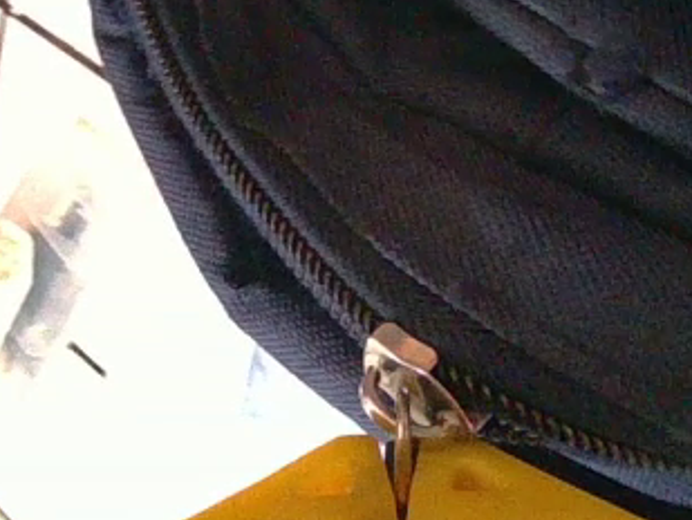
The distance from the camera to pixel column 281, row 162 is 11.8 cm.
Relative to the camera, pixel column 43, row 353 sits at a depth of 31.4 cm.
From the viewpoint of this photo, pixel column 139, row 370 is 28.9 cm away.
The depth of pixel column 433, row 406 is 9.4 cm.
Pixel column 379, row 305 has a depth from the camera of 10.4 cm.
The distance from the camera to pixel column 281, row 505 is 7.8 cm.
